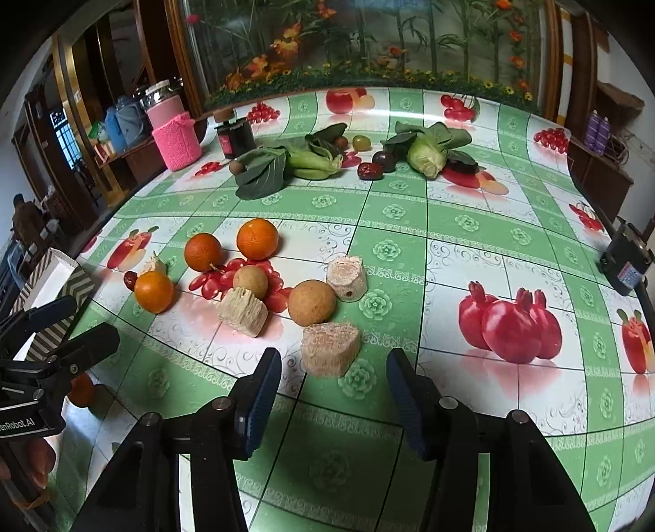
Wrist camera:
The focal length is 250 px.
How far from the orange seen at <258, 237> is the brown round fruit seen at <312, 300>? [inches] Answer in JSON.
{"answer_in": 2.9}
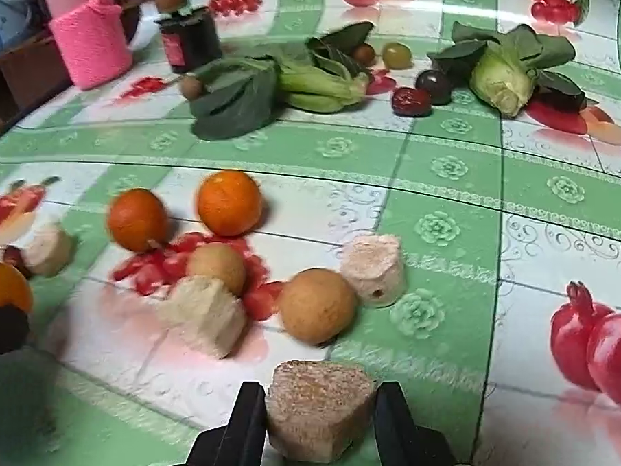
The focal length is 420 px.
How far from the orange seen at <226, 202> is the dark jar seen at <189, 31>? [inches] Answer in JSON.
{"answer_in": 10.8}
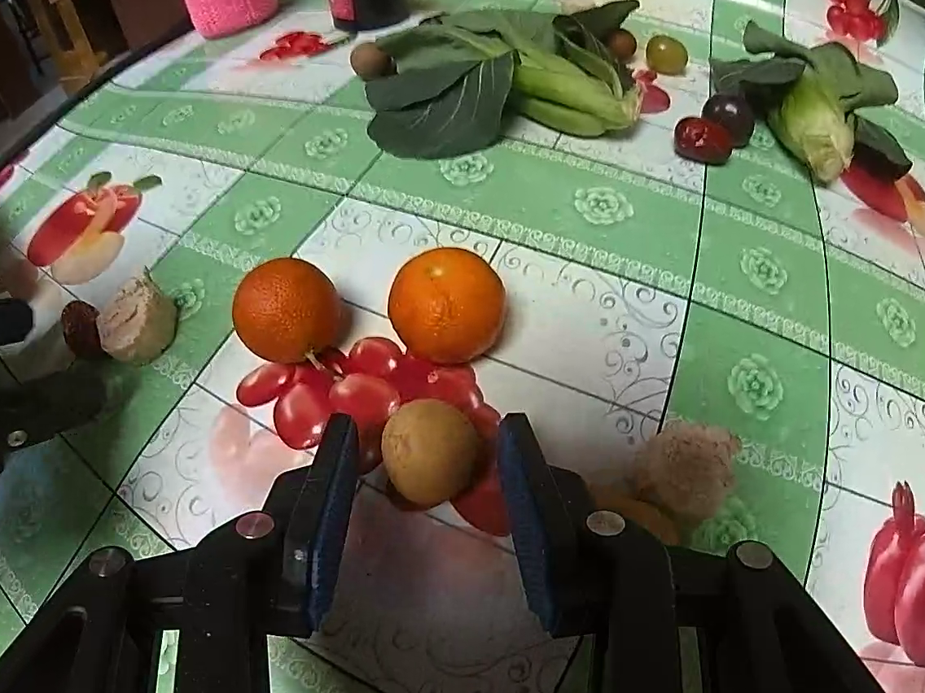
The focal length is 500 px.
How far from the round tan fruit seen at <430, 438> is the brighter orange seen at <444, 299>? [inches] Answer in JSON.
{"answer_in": 1.5}
